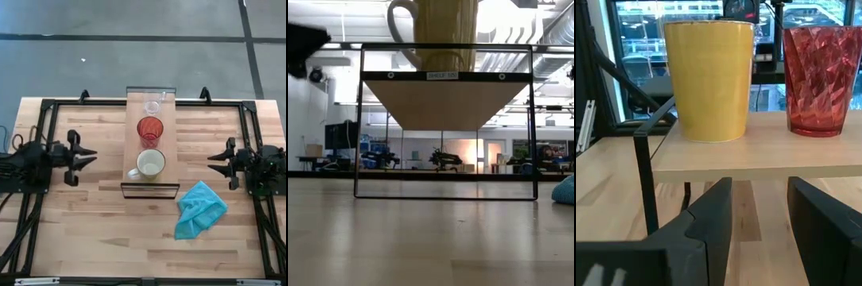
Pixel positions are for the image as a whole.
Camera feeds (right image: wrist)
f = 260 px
In this picture, the mug located at <710, 78> is left of the gripper or right?
Answer:
For the mug located at <710, 78>, it's left.
In the wrist image, what vertical offset does the mug located at <710, 78> have from the end effector's pointing axis?
Answer:
Roughly 2.7 centimeters up.
